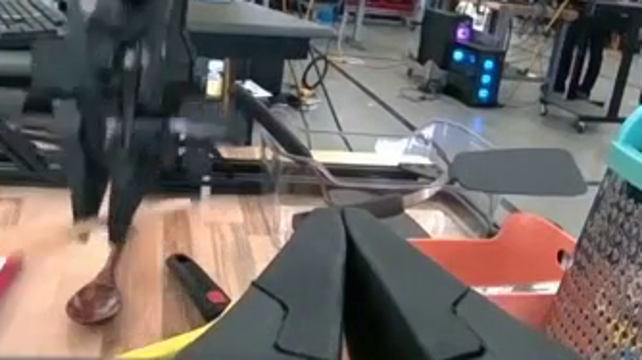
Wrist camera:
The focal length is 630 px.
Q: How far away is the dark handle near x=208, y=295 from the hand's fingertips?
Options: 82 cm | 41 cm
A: 41 cm
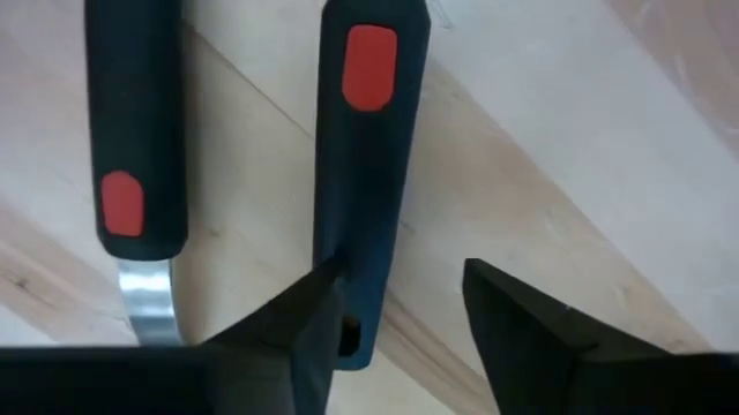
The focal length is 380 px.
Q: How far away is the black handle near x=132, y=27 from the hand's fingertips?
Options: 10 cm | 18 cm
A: 10 cm
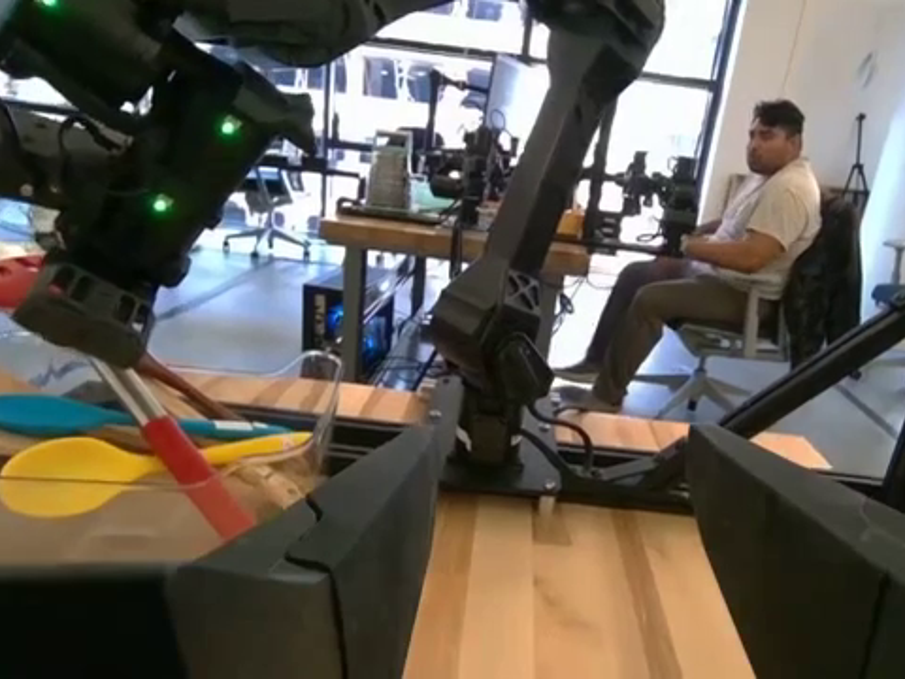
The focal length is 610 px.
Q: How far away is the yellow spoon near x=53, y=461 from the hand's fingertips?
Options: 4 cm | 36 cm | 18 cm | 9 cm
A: 36 cm
